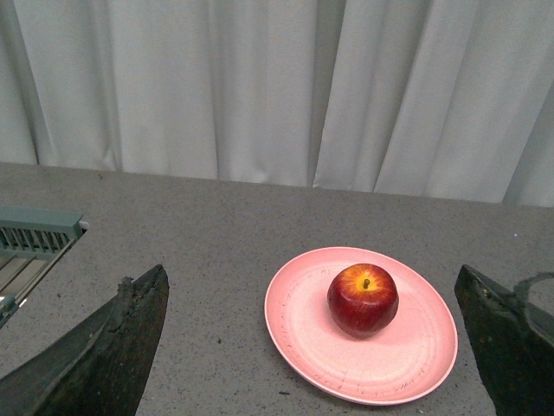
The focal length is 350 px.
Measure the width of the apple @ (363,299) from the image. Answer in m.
0.081 m.

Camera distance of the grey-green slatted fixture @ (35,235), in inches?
23.5 in.

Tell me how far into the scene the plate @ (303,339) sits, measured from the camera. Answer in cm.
40.5 cm.

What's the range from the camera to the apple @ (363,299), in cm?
37.4 cm.

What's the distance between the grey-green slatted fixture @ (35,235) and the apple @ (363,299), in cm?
56.4 cm.

